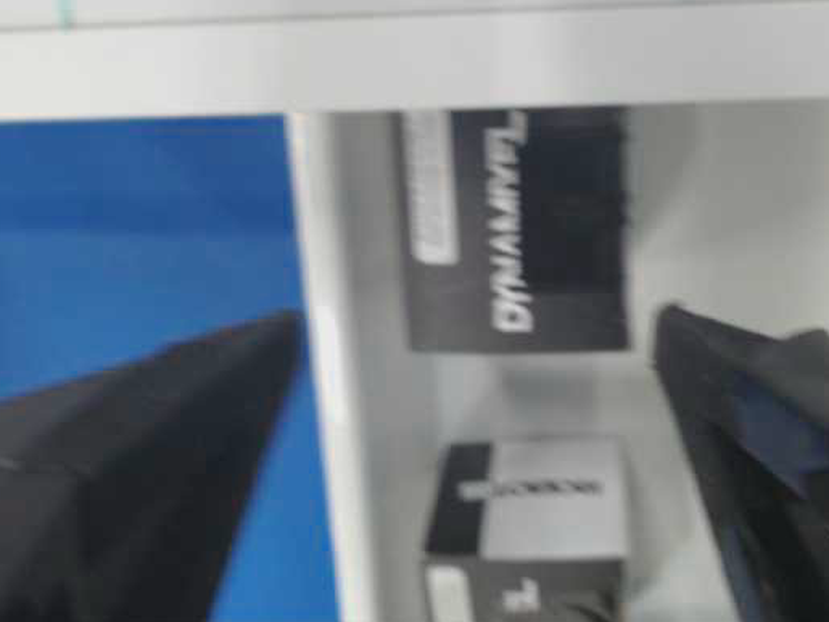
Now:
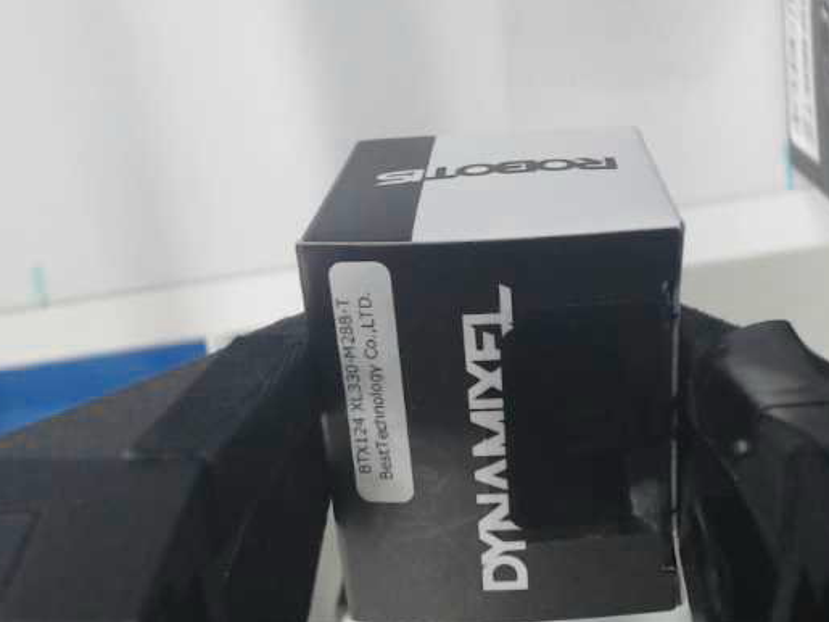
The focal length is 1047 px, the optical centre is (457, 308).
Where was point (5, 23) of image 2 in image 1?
out of view
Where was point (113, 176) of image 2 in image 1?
out of view
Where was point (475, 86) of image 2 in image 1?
out of view
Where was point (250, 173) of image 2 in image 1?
out of view
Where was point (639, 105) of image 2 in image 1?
out of view
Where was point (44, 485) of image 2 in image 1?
on the gripper
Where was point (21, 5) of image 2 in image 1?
out of view
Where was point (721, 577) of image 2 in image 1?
on the gripper
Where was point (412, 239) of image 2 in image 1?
moved
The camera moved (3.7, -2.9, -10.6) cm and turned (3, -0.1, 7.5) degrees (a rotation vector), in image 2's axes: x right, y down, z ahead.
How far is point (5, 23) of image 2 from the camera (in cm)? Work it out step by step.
Match in image 1: out of view, so can't triangulate
Depth ≈ 25.5 cm
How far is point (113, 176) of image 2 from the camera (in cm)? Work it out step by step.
Match in image 1: out of view, so can't triangulate
Depth ≈ 26.5 cm
